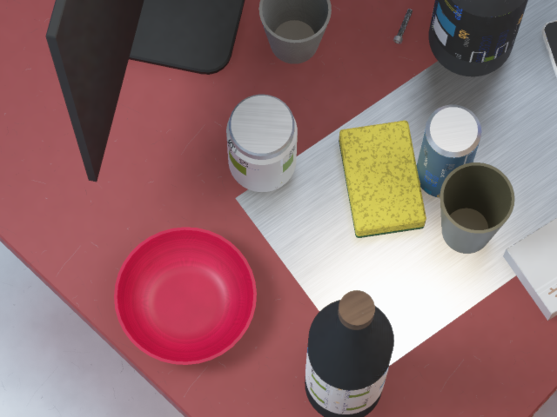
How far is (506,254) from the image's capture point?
1.863m

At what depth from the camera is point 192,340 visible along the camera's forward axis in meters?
1.847

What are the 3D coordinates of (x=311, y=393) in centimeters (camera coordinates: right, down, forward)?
(3.1, 17.5, 178.9)

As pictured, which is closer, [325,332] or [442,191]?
[325,332]

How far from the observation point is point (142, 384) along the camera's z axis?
2481 millimetres

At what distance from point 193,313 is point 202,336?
0.025 m

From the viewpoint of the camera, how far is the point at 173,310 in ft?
6.096

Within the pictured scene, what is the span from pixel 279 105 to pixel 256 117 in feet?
0.084

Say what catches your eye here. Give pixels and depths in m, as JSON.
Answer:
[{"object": "sponge", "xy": [382, 179], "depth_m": 1.874}]

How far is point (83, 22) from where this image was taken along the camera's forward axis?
1.531 meters

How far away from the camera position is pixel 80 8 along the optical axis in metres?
1.504

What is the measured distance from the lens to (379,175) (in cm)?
187.5

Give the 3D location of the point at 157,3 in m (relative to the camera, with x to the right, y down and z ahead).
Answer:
(-0.124, -0.211, 1.949)

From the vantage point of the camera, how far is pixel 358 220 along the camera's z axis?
1.861m

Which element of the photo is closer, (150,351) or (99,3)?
(99,3)

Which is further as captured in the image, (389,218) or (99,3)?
(389,218)

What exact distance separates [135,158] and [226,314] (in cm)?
18.9

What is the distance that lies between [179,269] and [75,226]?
0.115 m
